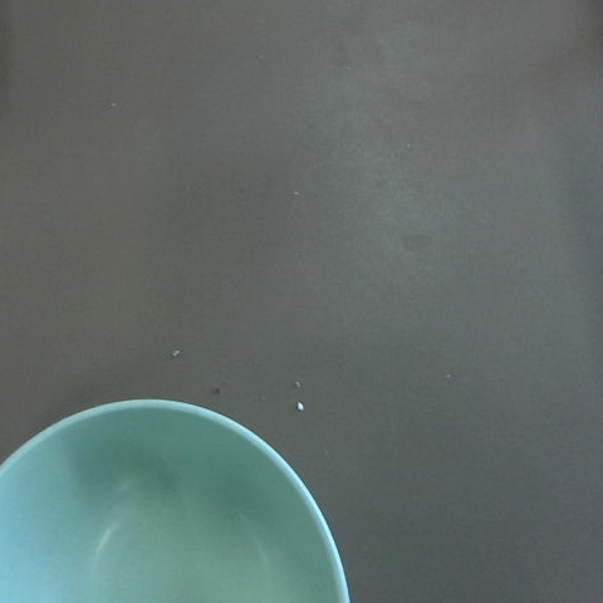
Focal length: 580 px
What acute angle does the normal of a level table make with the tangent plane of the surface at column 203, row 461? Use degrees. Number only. 33
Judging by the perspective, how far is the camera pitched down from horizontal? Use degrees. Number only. 71
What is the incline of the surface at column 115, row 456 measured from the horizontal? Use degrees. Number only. 65
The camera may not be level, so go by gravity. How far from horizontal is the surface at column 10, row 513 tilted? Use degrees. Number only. 65
